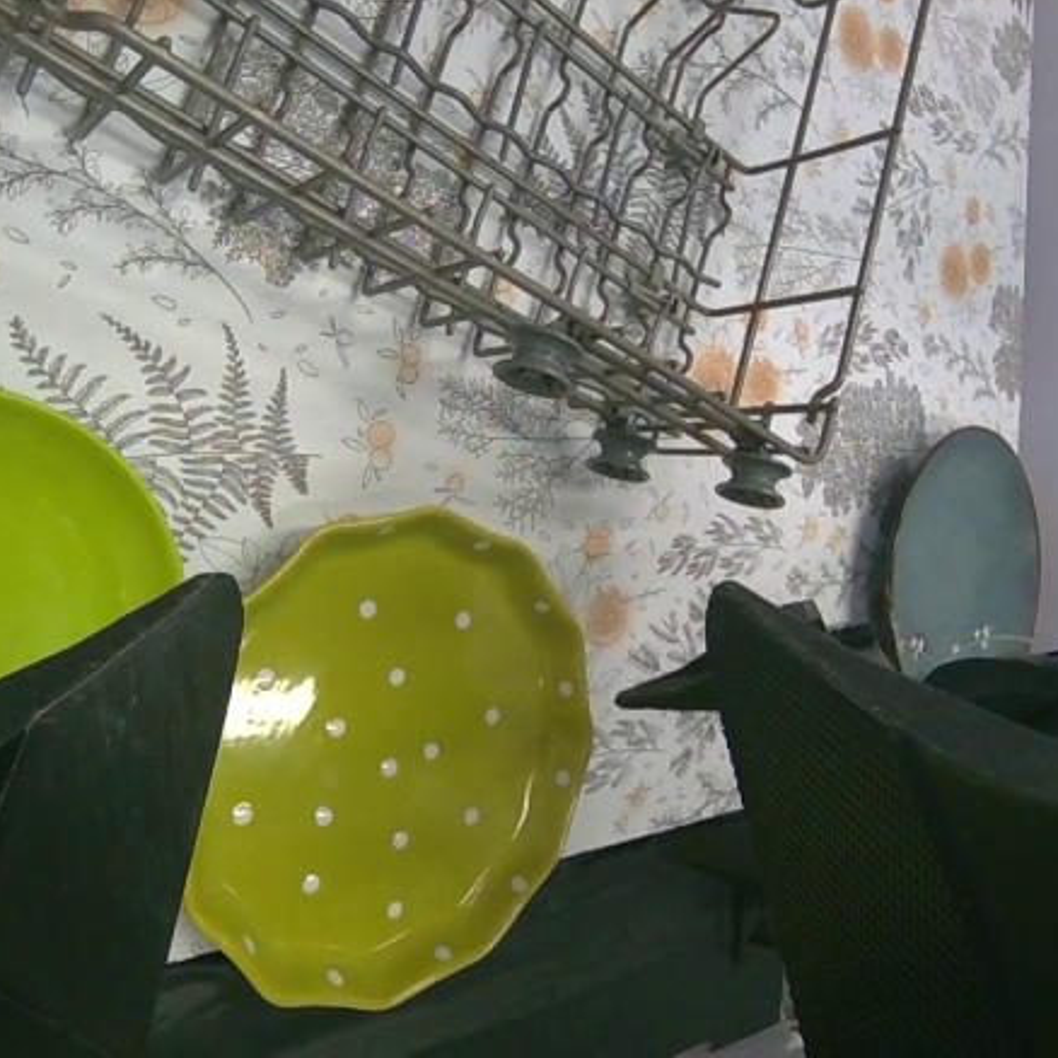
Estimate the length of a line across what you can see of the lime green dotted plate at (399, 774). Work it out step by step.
Physical size ~ 19.3 cm
Edge pixels: (347, 1006), (455, 515)
Size in the image = sqrt((455 - 347)**2 + (1006 - 515)**2) = 503 px
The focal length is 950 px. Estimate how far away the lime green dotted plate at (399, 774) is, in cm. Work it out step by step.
Depth = focal length * physical size / size in the image = 950 * 19.3 / 503 = 36.5 cm
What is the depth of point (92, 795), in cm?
9.8
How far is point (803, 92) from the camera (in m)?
0.557
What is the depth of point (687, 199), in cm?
49.1
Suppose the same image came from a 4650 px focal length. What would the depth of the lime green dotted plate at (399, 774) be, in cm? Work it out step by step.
Depth = focal length * physical size / size in the image = 4650 * 19.3 / 503 = 178.4 cm
